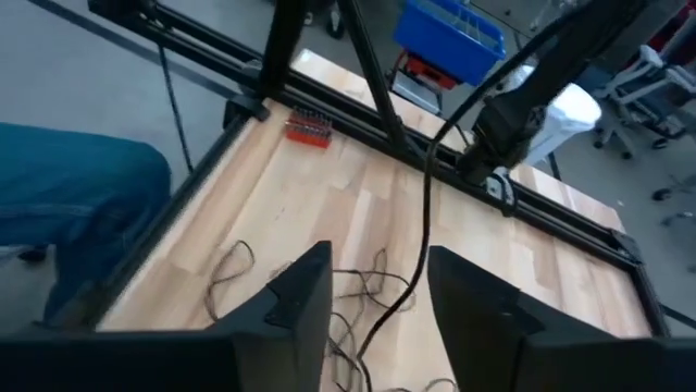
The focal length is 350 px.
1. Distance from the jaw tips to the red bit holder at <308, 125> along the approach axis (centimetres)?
~43.1 centimetres
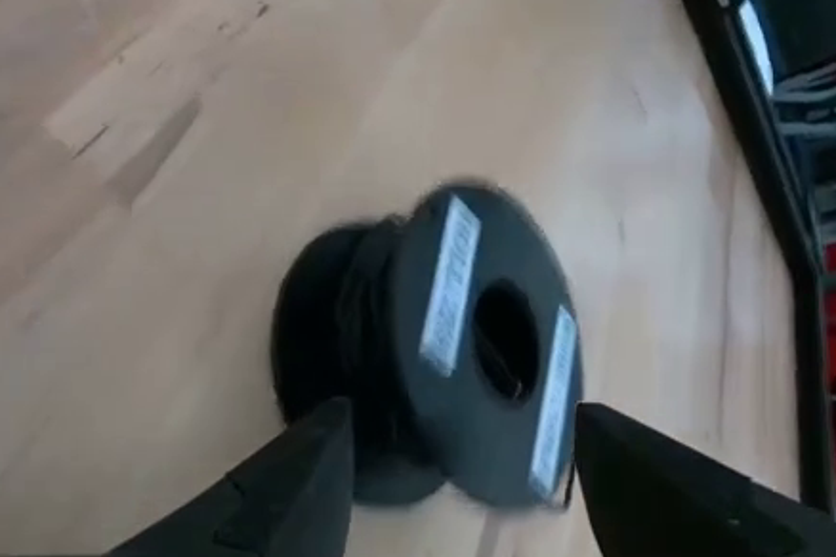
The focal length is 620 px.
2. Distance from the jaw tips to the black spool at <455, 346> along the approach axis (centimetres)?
~0.6 centimetres
